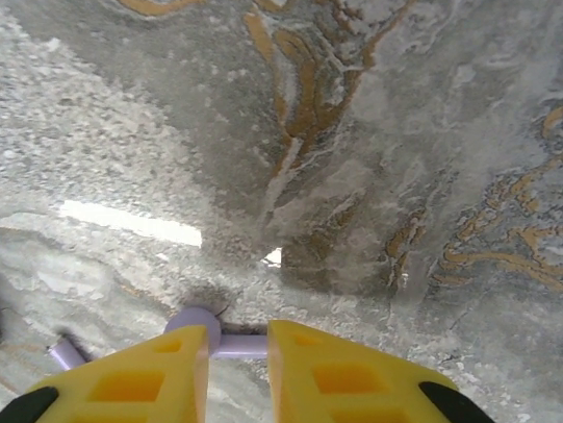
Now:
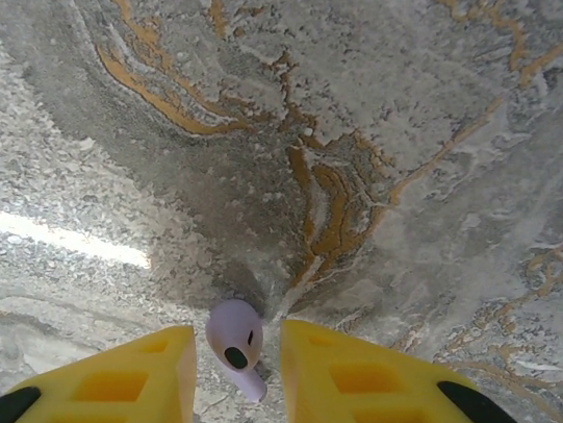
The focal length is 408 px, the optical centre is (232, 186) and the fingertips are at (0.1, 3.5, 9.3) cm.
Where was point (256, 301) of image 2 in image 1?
[240, 196]
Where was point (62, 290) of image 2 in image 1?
[58, 201]
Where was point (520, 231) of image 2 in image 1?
[528, 80]
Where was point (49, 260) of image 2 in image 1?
[42, 172]
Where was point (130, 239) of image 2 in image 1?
[108, 140]
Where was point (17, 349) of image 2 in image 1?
[31, 266]
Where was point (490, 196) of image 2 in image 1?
[483, 39]
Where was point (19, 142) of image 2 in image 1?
out of view
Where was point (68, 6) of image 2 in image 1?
out of view
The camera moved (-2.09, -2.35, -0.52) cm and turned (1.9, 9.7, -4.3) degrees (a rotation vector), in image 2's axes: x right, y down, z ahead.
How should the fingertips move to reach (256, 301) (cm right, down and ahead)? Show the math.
Match in image 1: (240, 196)
Lens distortion: small
Corrected for the turn = (240, 196) rotated by (-1.9, -9.7, 4.3) degrees = (169, 208)
Shift in y = 208 - 301 = -93 px
Pixels from centre = 208 - 186 = 22 px
Depth = (focal length * move down - pixels from centre * move ahead) / shift = (408 * (-2.35) - 22 * (-0.52)) / (-93) = (-958.8 - (-11.44)) / (-93) = -947.36 / (-93) = 10.2 cm
Right of the camera = (x - centre x) * depth / focal length = (256 - 232) * 10.2 / 408 = 0.6 cm
Down from the camera = (y - centre y) * depth / focal length = (301 - 186) * 10.2 / 408 = 2.9 cm
From the fingertips = (right, down, depth) - fingertips = (0.6, 2.9, 10.2) - (0.1, 3.5, 9.3) = (0.5, -0.6, 0.9) cm
Between the fingers? maybe
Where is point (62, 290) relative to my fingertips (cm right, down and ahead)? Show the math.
Match in image 1: (58, 201)
Lens distortion: small
Corrected for the turn = (58, 201) rotated by (-1.9, -9.7, 4.3) degrees = (-32, 200)
Shift in x = -32 - 62 = -94 px
Pixels from centre = -32 - 232 = -264 px
Depth = (focal length * move right - pixels from centre * move ahead) / shift = (408 * (-2.09) - (-264) * (-0.52)) / (-94) = (-852.72 - 137.28) / (-94) = -990 / (-94) = 10.5 cm
Right of the camera = (x - centre x) * depth / focal length = (62 - 232) * 10.5 / 408 = -4.4 cm
Down from the camera = (y - centre y) * depth / focal length = (290 - 186) * 10.5 / 408 = 2.7 cm
From the fingertips = (right, down, depth) - fingertips = (-4.4, 2.7, 10.5) - (0.1, 3.5, 9.3) = (-4.5, -0.8, 1.2) cm
Between the fingers? maybe
